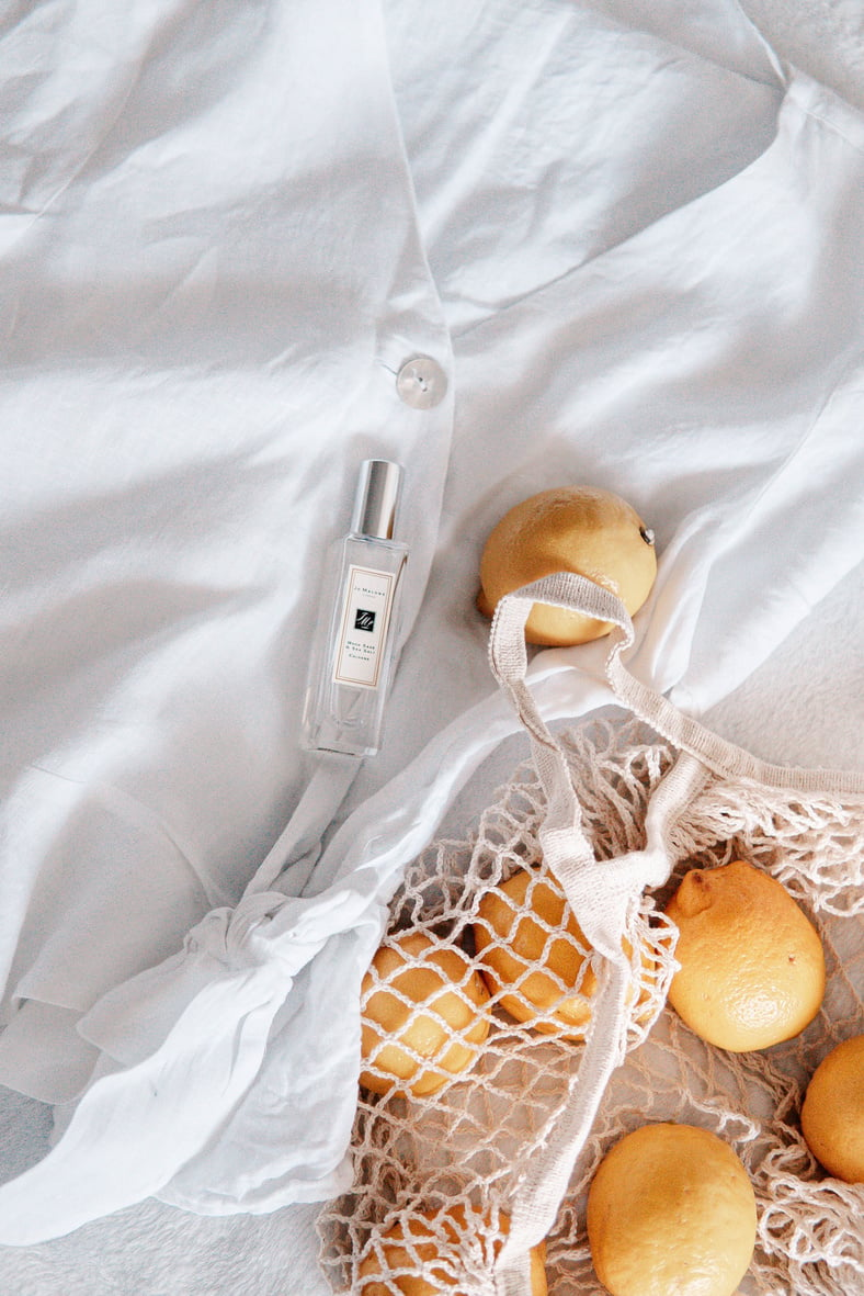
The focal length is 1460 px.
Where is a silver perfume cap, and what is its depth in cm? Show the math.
Location: (377, 499)
Opposite edges: (371, 536), (384, 459)
Apparent span = sqrt((384 - 371)**2 + (536 - 459)**2) = 78 px
True span ~ 3.0 cm
Distance = focal length * true span / apparent span = 1460 * 3.0 / 78 = 56.2 cm
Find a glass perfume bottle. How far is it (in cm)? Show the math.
Location: (357, 622)
Opposite edges: (337, 750), (384, 459)
Apparent span = sqrt((384 - 337)**2 + (750 - 459)**2) = 295 px
True span ~ 11.3 cm
Distance = focal length * true span / apparent span = 1460 * 11.3 / 295 = 55.9 cm
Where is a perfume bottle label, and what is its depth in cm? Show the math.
Location: (363, 628)
Opposite edges: (355, 685), (371, 570)
Apparent span = sqrt((371 - 355)**2 + (685 - 570)**2) = 116 px
True span ~ 4.4 cm
Distance = focal length * true span / apparent span = 1460 * 4.4 / 116 = 55.4 cm
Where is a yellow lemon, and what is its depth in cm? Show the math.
Location: (743, 958)
Opposite edges: (718, 868), (770, 1046)
Apparent span = sqrt((770 - 718)**2 + (1046 - 868)**2) = 185 px
True span ~ 6.7 cm
Distance = focal length * true span / apparent span = 1460 * 6.7 / 185 = 52.9 cm
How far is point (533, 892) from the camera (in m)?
0.543
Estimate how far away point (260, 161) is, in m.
0.587
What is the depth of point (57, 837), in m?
0.543
